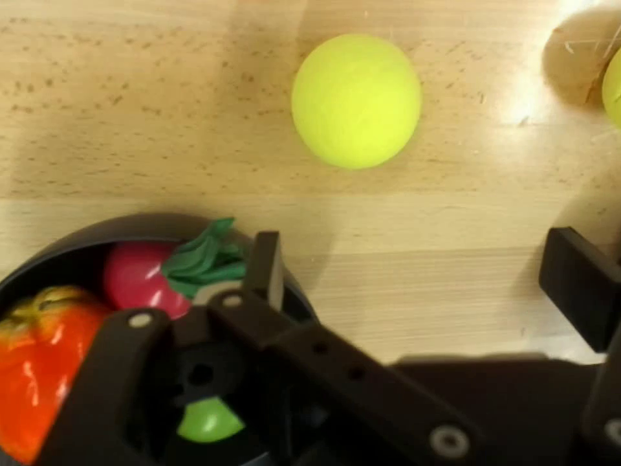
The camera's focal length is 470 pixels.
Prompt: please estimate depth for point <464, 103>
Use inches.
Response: approx. 9.8 inches

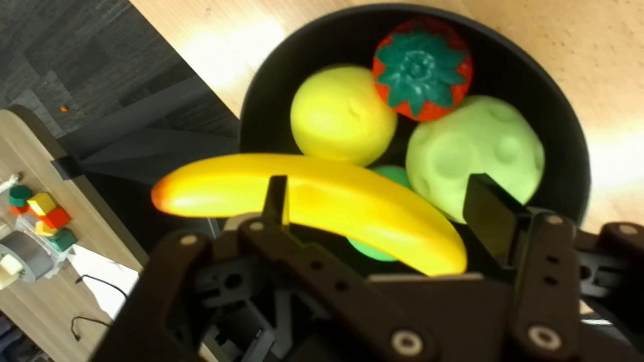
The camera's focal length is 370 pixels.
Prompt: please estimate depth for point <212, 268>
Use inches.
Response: approx. 4.0 inches

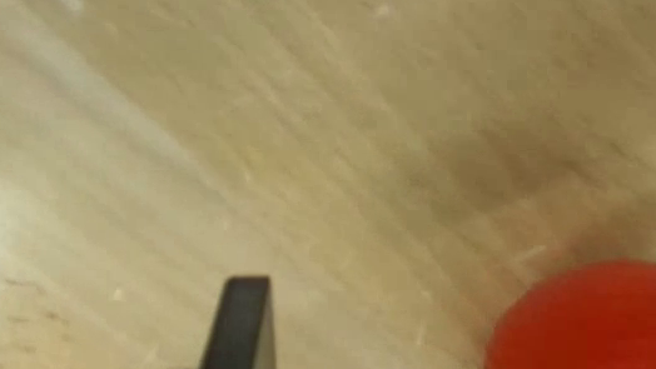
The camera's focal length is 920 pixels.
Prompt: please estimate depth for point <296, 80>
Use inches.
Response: approx. 6.8 inches

